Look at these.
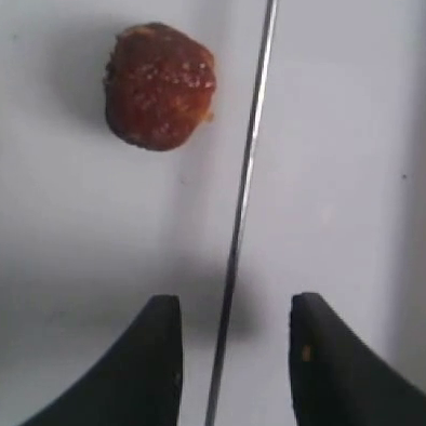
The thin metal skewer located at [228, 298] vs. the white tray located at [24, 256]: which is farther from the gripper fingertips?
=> white tray
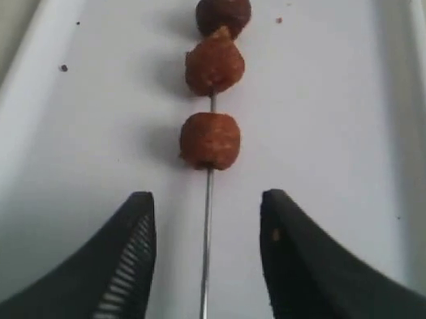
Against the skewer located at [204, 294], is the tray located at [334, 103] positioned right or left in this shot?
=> right
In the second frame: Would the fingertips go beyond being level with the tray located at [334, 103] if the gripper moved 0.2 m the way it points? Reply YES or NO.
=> YES
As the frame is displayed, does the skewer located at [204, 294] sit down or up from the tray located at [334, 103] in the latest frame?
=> down
